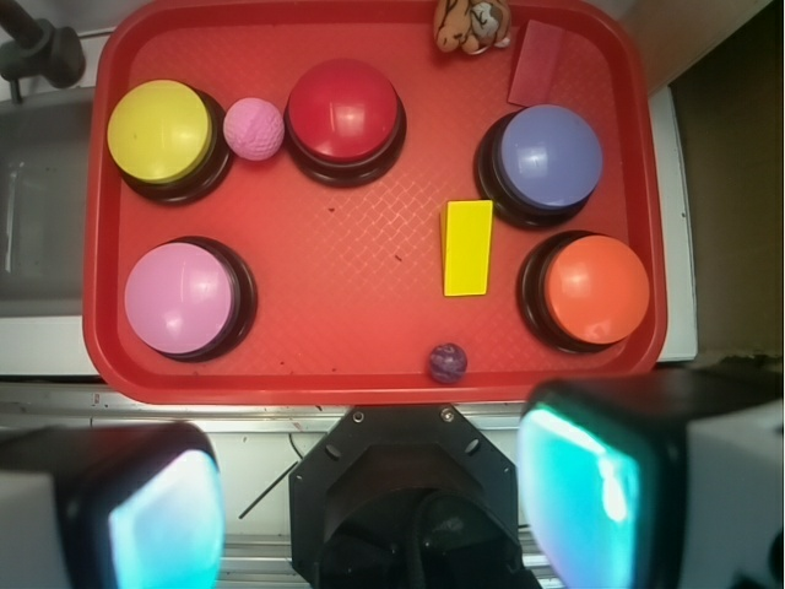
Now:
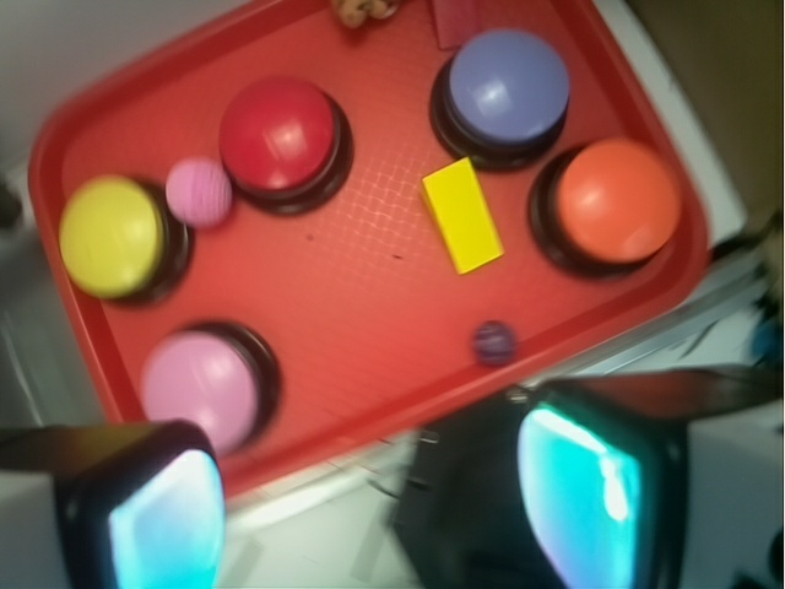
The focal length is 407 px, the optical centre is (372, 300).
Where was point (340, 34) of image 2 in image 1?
[429, 51]
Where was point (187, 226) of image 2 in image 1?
[230, 153]
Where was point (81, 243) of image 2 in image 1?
[131, 125]
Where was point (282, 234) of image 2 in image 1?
[308, 197]
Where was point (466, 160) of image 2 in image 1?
[490, 202]
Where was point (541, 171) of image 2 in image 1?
[546, 239]
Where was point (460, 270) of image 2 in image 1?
[445, 292]
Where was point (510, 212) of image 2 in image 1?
[506, 263]
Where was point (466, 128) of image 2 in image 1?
[501, 176]
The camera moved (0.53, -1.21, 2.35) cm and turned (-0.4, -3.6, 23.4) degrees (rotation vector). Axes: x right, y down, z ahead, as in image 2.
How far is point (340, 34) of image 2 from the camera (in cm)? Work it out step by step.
In image 1: (429, 51)
Lens distortion: too large to triangulate
Estimated depth ≈ 27.6 cm
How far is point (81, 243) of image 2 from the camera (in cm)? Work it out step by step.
In image 1: (131, 125)
Lens distortion: too large to triangulate
Estimated depth ≈ 24.4 cm
